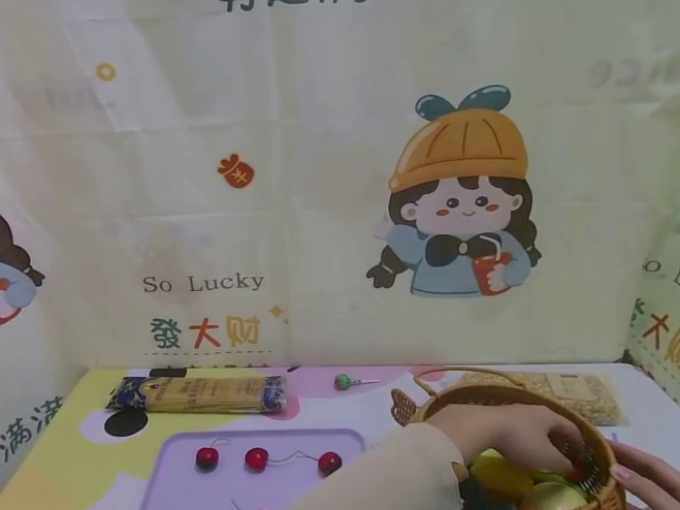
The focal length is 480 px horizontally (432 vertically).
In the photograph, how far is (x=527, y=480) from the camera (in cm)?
60.4

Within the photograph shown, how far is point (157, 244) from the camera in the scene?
783 mm

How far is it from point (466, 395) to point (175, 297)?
506 millimetres

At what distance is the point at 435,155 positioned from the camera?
2.440ft

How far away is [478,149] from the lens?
0.735m

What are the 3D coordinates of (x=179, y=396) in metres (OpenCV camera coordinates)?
(-0.262, 0.258, 0.753)

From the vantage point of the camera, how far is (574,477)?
0.585 meters

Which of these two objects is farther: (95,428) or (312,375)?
(312,375)

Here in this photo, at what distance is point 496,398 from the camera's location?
0.616m

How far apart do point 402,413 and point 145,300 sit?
0.482m

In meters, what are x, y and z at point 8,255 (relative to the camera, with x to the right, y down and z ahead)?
(-0.543, 0.000, 0.727)

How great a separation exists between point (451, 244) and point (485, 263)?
0.218ft

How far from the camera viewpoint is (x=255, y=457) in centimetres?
65.3

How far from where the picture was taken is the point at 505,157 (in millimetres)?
745

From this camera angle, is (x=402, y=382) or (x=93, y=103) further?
(x=402, y=382)

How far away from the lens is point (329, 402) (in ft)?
2.552

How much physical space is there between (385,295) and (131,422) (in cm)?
48.0

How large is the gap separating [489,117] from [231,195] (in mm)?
406

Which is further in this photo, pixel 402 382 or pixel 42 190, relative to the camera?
pixel 402 382

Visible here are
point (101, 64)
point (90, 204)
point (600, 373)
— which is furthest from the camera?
point (600, 373)

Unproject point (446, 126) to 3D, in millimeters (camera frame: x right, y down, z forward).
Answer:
(153, -208, 723)

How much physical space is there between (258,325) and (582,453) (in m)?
0.514

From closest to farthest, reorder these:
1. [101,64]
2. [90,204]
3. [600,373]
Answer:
[101,64]
[90,204]
[600,373]
